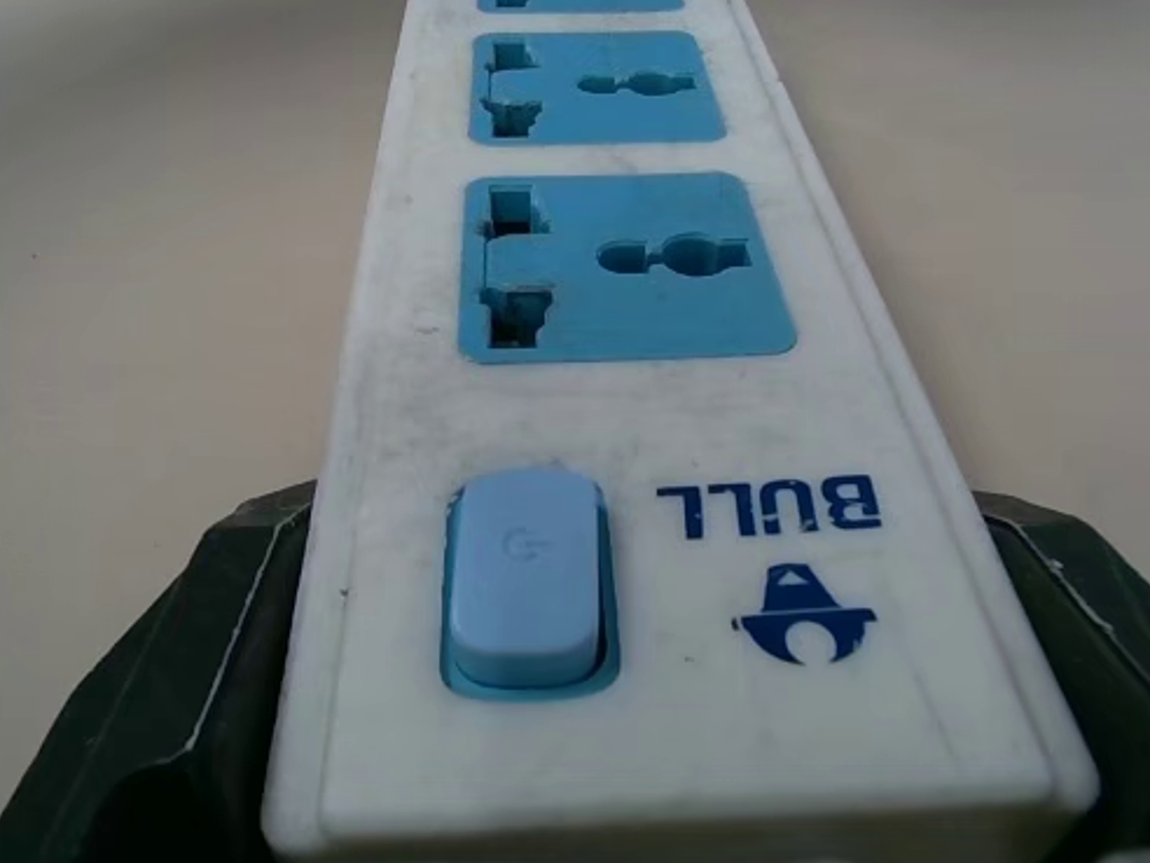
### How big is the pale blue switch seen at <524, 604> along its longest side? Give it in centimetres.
Approx. 1.6 cm.

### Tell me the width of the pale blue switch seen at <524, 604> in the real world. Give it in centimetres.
Approx. 1.1 cm.

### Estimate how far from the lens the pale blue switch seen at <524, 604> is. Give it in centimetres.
Approx. 6.4 cm.

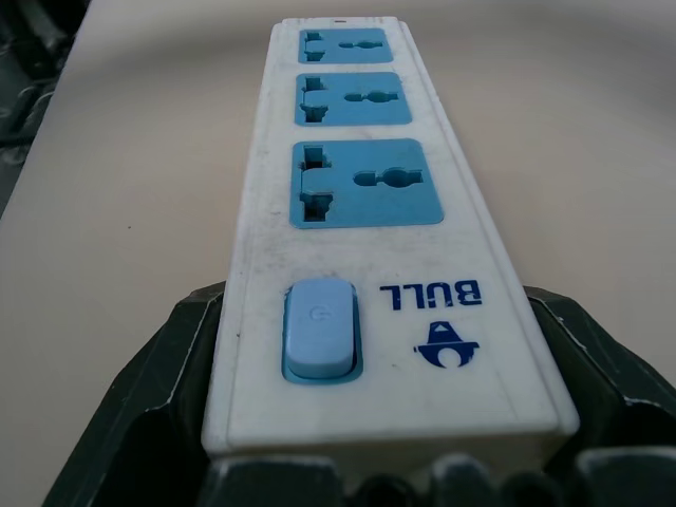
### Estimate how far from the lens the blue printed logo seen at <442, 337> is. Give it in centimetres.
Approx. 6.7 cm.

